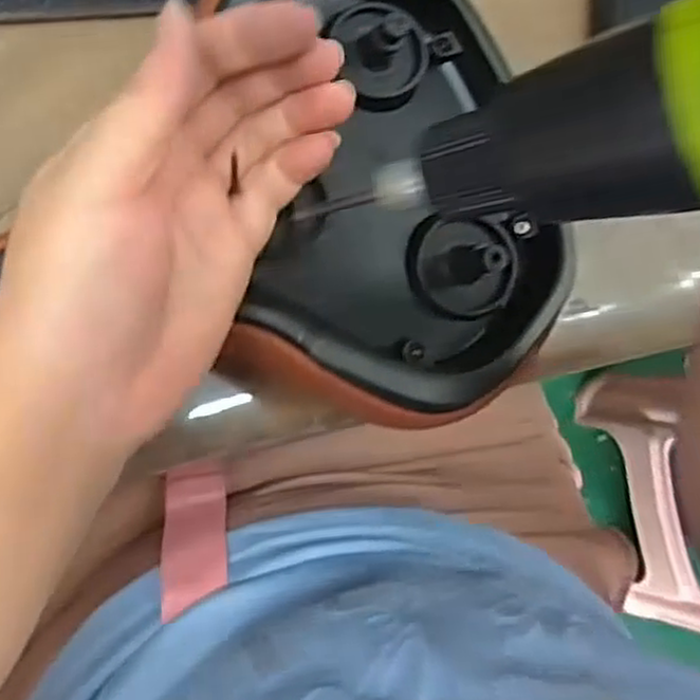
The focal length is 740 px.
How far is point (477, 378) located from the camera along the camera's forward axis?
278 mm

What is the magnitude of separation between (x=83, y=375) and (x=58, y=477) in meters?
0.03

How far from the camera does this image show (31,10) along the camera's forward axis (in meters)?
0.28

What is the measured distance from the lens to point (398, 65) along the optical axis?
295mm

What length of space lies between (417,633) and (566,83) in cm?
16.1

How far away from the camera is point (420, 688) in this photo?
8.52 inches

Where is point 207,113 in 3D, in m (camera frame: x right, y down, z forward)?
(-0.047, -0.078, 0.230)

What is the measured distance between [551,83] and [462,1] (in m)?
0.15

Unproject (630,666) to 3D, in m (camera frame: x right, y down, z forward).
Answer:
(0.063, 0.073, 0.204)

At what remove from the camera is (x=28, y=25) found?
0.28 m

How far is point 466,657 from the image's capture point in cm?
22.1

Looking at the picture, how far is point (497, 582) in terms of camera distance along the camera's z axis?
0.27m

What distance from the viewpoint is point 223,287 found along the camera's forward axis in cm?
23.2

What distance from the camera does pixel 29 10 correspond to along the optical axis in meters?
0.28

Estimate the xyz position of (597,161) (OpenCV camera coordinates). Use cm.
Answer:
(4.6, -3.8, 15.4)
